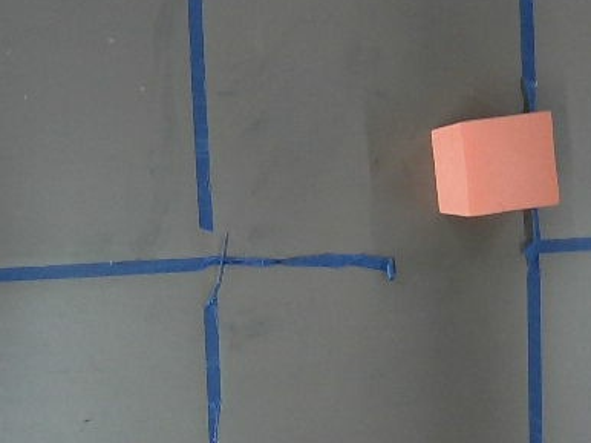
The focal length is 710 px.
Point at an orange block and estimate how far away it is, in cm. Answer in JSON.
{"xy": [495, 163], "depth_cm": 45.2}
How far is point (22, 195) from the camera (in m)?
0.500
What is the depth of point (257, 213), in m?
0.508
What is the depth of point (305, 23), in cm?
50.0
